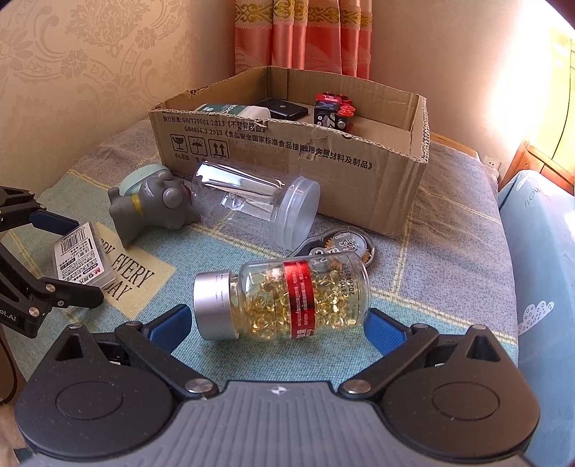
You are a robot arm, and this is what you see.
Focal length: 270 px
Would the jar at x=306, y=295 be too wide for fingers opened to 6 cm? Reply YES or NO.
Answer:
NO
Up or down: where is the jar in the image relative to the cardboard box at x=368, y=172?
Answer:
down
